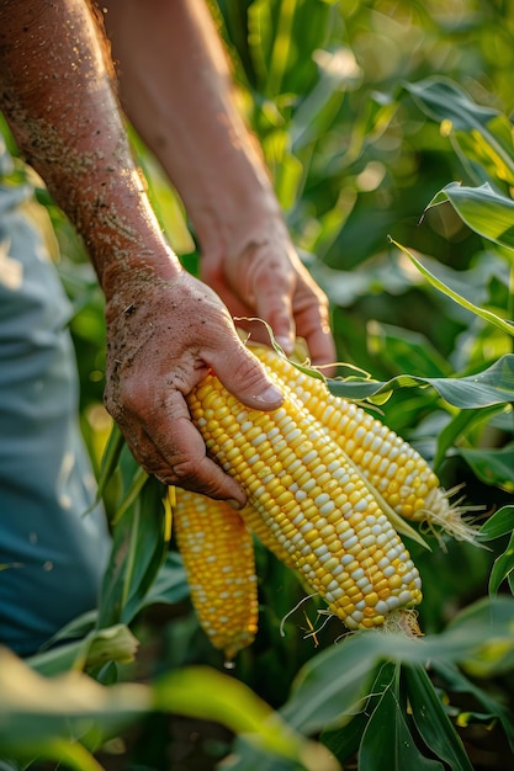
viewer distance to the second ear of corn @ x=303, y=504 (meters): 0.835
